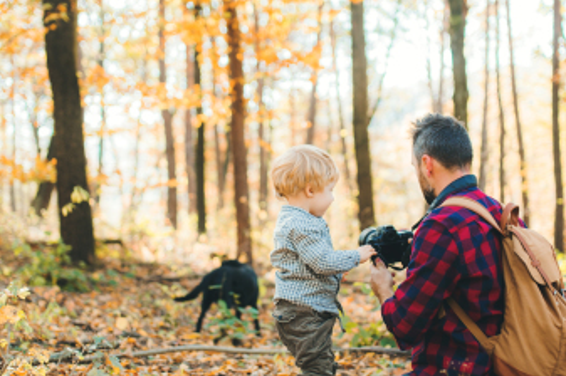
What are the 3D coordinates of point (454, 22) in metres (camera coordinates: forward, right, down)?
(9.28, 2.85, -2.75)

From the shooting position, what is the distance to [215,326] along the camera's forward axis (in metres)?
5.17

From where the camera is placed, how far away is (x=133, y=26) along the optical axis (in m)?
8.31

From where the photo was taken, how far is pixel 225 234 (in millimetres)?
13757

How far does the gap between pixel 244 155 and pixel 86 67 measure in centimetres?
1453

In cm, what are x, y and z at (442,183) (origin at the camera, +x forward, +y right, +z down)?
(278, 80, -2)

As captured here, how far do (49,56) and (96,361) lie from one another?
4.94 metres

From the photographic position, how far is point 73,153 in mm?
7440

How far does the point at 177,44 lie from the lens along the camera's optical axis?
1729 centimetres

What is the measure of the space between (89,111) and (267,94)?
1322cm

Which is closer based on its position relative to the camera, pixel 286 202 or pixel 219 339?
pixel 286 202

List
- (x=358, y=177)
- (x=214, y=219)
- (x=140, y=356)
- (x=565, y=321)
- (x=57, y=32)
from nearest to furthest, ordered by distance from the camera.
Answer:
(x=565, y=321)
(x=140, y=356)
(x=57, y=32)
(x=358, y=177)
(x=214, y=219)

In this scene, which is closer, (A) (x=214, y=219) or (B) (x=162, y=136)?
(A) (x=214, y=219)

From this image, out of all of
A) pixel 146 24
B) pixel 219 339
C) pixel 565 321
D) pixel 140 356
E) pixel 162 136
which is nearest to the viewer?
pixel 565 321

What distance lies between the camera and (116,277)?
7.51 m

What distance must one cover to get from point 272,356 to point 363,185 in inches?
241

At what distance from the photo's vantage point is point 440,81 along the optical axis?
65.0ft

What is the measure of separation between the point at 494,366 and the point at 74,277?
5565 mm

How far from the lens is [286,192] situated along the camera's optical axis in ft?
10.0

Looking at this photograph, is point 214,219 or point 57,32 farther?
point 214,219

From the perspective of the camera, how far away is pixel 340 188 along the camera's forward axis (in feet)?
103

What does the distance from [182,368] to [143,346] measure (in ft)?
2.66

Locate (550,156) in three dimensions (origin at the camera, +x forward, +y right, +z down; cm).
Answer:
(2601, 1254, -145)
